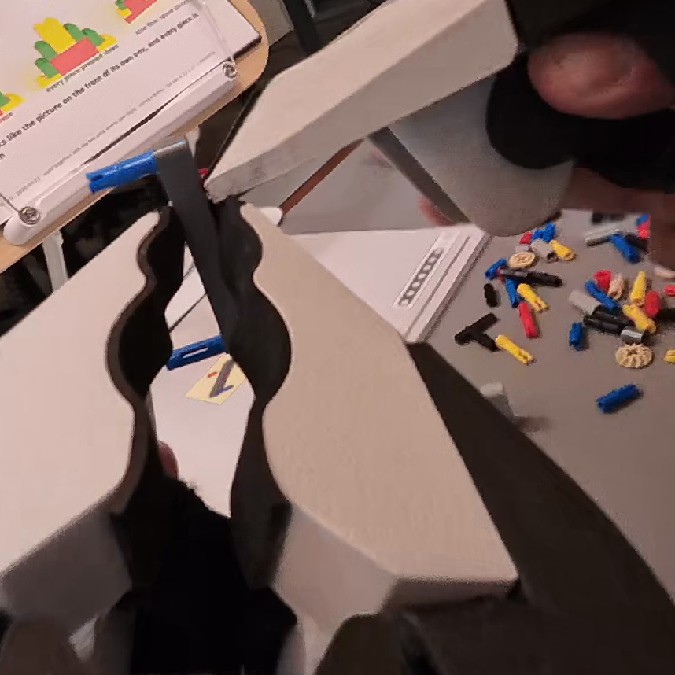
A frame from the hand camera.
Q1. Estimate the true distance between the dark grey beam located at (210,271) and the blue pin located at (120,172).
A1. 2.9 centimeters.

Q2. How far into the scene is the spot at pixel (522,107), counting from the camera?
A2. 13.5 centimeters.

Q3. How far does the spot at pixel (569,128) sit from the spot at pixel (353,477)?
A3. 9.4 centimeters.

